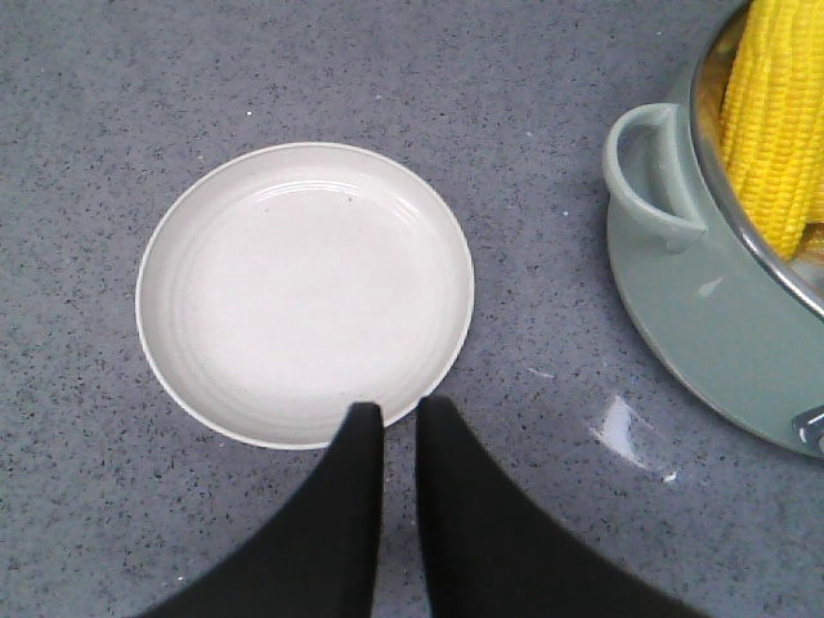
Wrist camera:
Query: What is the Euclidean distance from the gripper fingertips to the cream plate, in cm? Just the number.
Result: 27.7
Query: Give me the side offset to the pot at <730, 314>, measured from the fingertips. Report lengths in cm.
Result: 15.4 right
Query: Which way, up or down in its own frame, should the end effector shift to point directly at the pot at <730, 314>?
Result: down
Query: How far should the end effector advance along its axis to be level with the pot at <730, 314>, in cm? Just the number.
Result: 16.4
